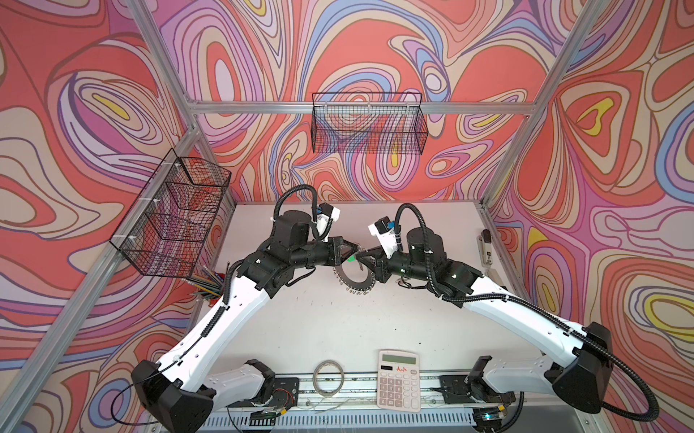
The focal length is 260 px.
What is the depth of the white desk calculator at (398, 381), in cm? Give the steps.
Actual size ≈ 12.2 cm
Opposite edges: (376, 381), (420, 381)
Apparent size = 420 - 376 = 44 px
Depth = focal length × actual size / apparent size = 260 × 12.2 / 44 = 72.1 cm
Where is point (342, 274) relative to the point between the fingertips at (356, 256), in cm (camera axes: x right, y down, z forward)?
-4.0, 5.8, 5.3
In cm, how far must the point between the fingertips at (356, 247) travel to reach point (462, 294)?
27.3
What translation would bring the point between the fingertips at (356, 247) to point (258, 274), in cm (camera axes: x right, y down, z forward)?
-18.3, 3.4, -20.0
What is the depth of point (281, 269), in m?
0.50
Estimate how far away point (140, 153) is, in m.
0.73
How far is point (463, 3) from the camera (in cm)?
74.6
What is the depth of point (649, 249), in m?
0.59
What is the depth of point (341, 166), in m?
1.15
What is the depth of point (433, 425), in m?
0.70
